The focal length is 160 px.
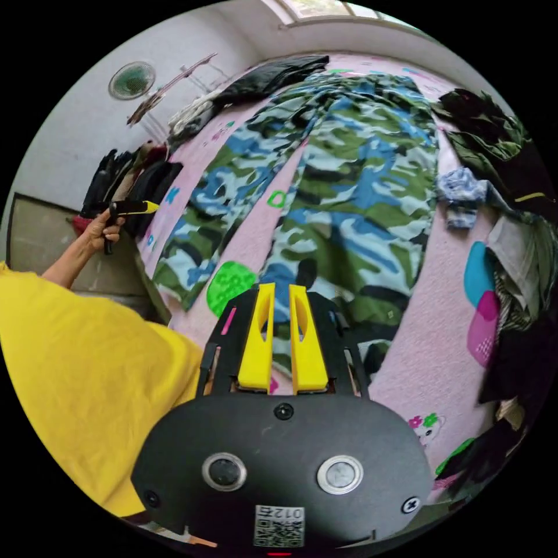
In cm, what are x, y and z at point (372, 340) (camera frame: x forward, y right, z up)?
(20.1, 13.0, -8.0)

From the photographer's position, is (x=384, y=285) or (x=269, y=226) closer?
(x=384, y=285)

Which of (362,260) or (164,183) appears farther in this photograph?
(164,183)

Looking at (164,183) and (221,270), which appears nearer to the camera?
(221,270)

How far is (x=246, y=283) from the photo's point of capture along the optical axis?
29.3 centimetres

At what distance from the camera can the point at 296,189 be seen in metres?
0.282

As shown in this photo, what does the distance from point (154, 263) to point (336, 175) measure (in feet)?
1.905

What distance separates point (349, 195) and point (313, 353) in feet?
0.881

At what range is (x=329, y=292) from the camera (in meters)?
0.234

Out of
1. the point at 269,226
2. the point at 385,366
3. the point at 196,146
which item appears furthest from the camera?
the point at 196,146

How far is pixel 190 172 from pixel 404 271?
0.707 metres

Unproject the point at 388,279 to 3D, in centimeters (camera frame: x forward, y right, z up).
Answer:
(20.3, 15.5, 0.6)

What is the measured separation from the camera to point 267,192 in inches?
12.17

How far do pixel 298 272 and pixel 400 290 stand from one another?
158 mm

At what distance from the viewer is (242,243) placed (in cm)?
31.1

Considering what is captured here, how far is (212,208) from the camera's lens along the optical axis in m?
0.349

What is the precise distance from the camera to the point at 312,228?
25.3cm

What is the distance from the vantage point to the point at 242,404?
0.144 feet

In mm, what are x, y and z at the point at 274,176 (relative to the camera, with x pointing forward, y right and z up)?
(308, -13, 231)

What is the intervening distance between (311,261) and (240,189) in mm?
244

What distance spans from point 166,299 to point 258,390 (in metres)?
0.442

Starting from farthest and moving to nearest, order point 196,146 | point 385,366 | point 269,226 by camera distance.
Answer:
point 196,146 → point 269,226 → point 385,366

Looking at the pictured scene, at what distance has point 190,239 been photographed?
0.355 m
